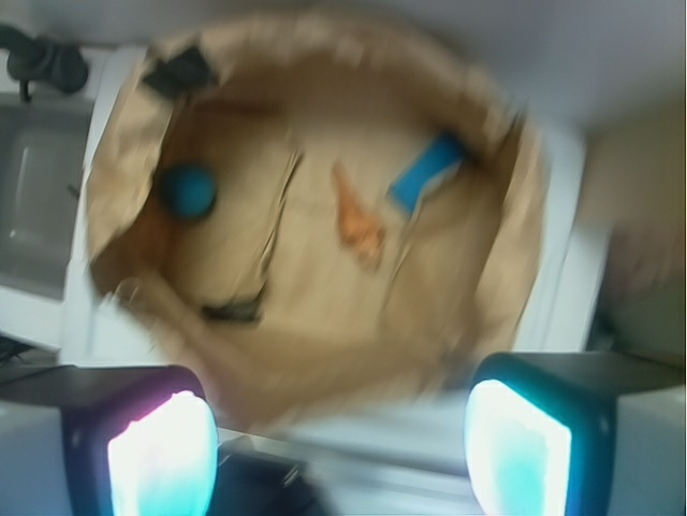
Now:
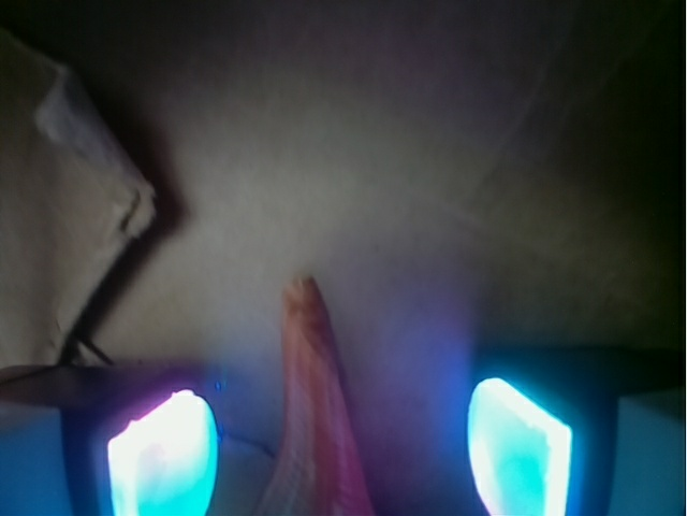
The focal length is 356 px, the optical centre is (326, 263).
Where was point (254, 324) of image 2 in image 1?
[324, 178]
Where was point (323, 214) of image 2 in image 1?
[334, 150]
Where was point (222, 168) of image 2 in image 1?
[309, 145]
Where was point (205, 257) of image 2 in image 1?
[309, 166]
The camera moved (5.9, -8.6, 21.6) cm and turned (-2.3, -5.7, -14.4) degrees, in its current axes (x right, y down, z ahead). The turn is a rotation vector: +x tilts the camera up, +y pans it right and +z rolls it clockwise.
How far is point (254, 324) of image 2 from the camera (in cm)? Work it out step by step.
Same point in image 1: (324, 178)
Lens distortion: small
With the camera's turn undone = (324, 178) rotated by (2.3, 5.7, 14.4) degrees = (383, 169)
Parallax in y = 169 - 324 = -155 px
Pixels from centre = 169 - 263 = -94 px
Depth = (focal length * move down - pixels from centre * move ahead) / parallax = (356 * (-8.6) - (-94) * 21.6) / (-155) = (-3061.6 - (-2030.4)) / (-155) = -1031.2 / (-155) = 6.7 cm
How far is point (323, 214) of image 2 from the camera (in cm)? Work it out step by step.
Same point in image 1: (334, 150)
Lens distortion: small
With the camera's turn undone = (334, 150) rotated by (2.3, 5.7, 14.4) degrees = (400, 143)
Parallax in x = 400 - 323 = 77 px
Pixels from centre = 400 - 326 = 74 px
Depth = (focal length * move right - pixels from centre * move ahead) / parallax = (356 * 5.9 - 74 * 21.6) / 77 = (2100.4 - 1598.4) / 77 = 502 / 77 = 6.5 cm
